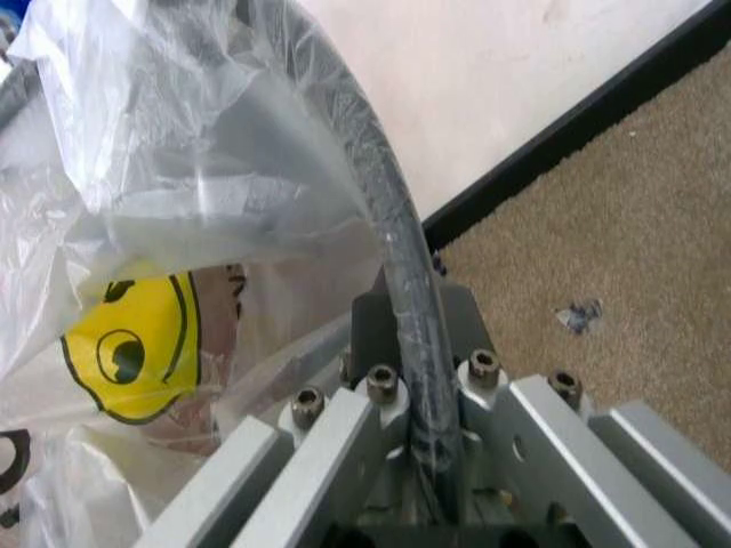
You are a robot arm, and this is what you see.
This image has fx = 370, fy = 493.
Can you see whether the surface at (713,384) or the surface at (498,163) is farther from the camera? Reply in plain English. The surface at (498,163), by depth.
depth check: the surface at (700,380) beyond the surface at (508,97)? no
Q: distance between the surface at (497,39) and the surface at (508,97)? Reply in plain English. Approximately 56mm.
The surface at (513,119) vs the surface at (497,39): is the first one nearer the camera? no
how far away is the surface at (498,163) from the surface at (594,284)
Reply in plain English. Estimated: 153mm.
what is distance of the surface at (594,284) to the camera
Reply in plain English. It's 395mm away.
